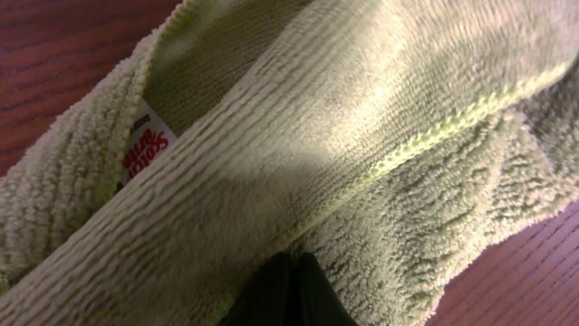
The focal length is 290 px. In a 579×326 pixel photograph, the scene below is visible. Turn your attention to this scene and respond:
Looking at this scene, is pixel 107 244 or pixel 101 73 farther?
pixel 101 73

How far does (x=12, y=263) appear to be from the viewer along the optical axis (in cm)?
7.1

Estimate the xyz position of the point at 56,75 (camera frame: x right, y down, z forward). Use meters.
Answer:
(-0.076, -0.028, 0.093)

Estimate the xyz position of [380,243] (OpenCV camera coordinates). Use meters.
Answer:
(0.030, 0.027, 0.098)

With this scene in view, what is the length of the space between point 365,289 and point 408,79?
0.230 ft

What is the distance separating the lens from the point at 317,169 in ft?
0.301

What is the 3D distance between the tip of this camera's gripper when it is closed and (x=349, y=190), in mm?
32

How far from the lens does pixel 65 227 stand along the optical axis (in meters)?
0.075

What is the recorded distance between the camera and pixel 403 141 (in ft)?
0.325

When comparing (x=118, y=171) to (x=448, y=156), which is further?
(x=448, y=156)

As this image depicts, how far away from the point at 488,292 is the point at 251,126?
0.379 ft

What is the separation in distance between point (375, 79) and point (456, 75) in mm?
31

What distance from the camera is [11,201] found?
0.239 ft

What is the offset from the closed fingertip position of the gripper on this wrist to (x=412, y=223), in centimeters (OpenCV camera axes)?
(4.2, -1.3, 0.5)

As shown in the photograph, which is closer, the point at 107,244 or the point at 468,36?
the point at 107,244

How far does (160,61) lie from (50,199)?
0.050m

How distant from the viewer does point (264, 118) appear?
8.2 centimetres

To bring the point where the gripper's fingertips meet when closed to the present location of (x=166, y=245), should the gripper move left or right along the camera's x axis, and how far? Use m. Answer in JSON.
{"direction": "left", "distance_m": 0.031}

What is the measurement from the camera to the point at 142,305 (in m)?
0.074

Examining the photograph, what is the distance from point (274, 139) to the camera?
0.083m

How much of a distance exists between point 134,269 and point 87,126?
0.041 meters

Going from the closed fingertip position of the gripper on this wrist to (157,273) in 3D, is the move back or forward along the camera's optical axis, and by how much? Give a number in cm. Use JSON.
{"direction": "back", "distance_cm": 2.1}

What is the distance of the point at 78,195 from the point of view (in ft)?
0.251

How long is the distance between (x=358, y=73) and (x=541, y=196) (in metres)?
0.082

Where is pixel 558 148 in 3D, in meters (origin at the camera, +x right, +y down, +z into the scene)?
(0.100, -0.006, 0.109)
